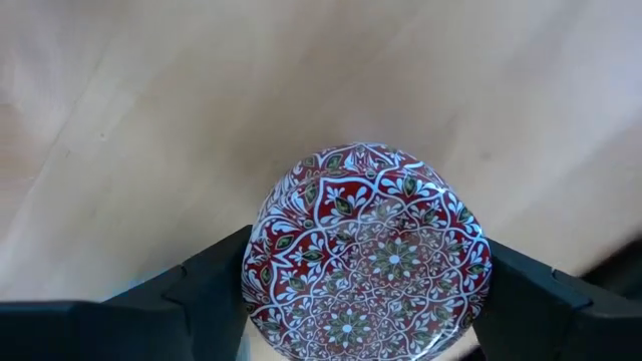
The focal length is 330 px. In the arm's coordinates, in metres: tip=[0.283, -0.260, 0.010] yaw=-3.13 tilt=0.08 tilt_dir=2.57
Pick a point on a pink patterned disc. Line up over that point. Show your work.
Pink patterned disc: pixel (366, 261)
Where the gripper would land: (354, 240)
Offset right in the picture ≈ -0.002 m
Offset up in the picture ≈ 0.013 m (measured in the arm's xy plane; from this camera angle, the point appears below the landing spot)
Picture right, in the arm's axes = (cos(yaw), sin(yaw)) = (cos(-3.13), sin(-3.13)) = (-1.000, -0.012)
Picture up, in the arm's axes = (-sin(yaw), cos(yaw)) = (0.012, -1.000)
Move = offset right × picture right + offset up × picture up = -0.002 × (-1.000, -0.012) + 0.013 × (0.012, -1.000) = (0.002, -0.013) m
New position = tip + move = (0.283, -0.260) + (0.002, -0.013) = (0.285, -0.273) m
Length of the move = √(0.002² + (-0.013)²) = 0.013 m
Already lined up (within 0.02 m)? 0.013 < 0.02, so yes
